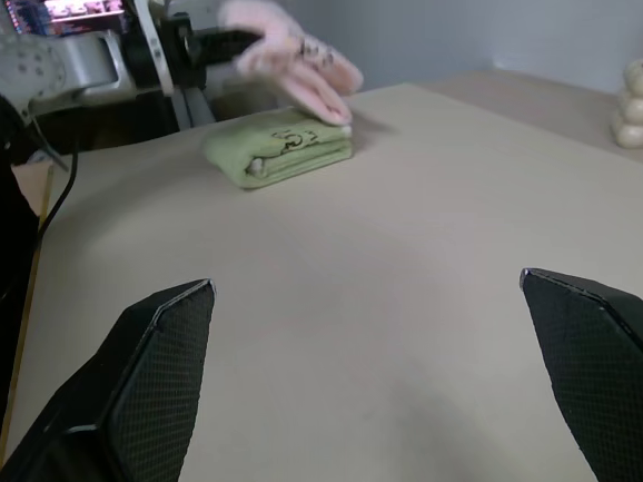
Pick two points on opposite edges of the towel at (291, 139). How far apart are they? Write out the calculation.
Real size: about 14.6 cm
Endpoints: (214, 165), (333, 125)
Apparent size = sqrt((333 - 214)^2 + (165 - 125)^2) = 126 px
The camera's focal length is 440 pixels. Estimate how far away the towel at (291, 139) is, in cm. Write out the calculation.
Depth = focal length * real size / apparent size = 440 * 14.6 / 126 = 51.0 cm
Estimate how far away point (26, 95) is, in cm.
37.1
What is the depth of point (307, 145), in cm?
50.4
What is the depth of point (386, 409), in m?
0.24
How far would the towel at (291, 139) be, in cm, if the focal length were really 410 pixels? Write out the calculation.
Depth = focal length * real size / apparent size = 410 * 14.6 / 126 = 47.5 cm
